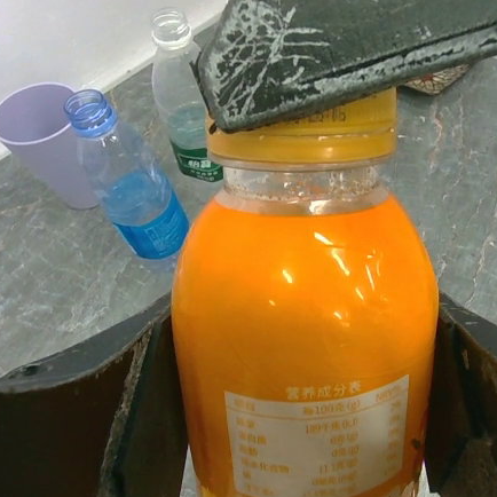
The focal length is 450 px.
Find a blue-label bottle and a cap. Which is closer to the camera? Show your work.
Blue-label bottle: at (128, 176), depth: about 36.2 cm
Cap: at (306, 142), depth: about 8.5 cm
Depths: 8.5 < 36.2
Closer: cap
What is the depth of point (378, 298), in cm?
8.4
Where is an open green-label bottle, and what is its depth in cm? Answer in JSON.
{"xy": [180, 91], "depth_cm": 39.7}
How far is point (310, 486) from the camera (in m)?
0.089
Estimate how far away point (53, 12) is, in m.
0.563
